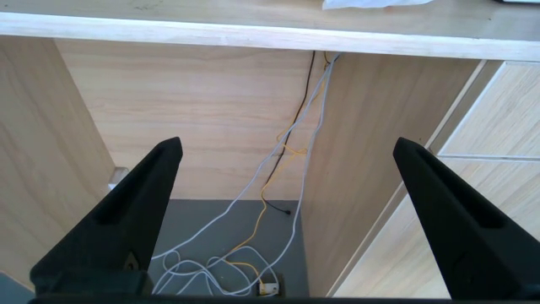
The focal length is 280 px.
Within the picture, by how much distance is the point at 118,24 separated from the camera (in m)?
0.235

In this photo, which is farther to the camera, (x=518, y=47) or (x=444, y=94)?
(x=444, y=94)

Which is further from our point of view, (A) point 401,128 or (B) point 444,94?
(A) point 401,128

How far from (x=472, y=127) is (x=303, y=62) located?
49.6cm

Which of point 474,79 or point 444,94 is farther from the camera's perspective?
point 444,94

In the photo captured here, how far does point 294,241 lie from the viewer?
43.27 inches

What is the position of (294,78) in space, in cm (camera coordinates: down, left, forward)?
(-22.6, -6.7, 78.3)

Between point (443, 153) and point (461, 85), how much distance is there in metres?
0.100

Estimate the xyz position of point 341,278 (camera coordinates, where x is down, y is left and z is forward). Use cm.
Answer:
(28.7, -17.2, 67.3)

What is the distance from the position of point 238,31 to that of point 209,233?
97.2 cm

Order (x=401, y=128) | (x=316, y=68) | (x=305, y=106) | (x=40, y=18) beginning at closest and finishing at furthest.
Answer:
(x=40, y=18) → (x=401, y=128) → (x=316, y=68) → (x=305, y=106)

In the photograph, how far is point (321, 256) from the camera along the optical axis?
846mm

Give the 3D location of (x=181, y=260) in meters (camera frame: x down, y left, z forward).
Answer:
(0.376, 0.329, 1.035)

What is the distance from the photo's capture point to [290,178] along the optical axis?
110.3cm

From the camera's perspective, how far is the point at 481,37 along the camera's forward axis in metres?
0.239

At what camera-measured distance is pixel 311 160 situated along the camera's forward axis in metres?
0.979

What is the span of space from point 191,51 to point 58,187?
0.499 meters

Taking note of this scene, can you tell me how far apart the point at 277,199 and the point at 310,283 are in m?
0.360

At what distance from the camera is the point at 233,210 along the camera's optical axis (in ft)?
3.796

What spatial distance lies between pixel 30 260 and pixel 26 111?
0.352 m

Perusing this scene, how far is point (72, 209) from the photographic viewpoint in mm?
794

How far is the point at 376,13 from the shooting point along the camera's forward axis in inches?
9.78

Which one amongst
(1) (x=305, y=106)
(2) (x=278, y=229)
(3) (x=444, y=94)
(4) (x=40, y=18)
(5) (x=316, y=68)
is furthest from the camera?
(2) (x=278, y=229)
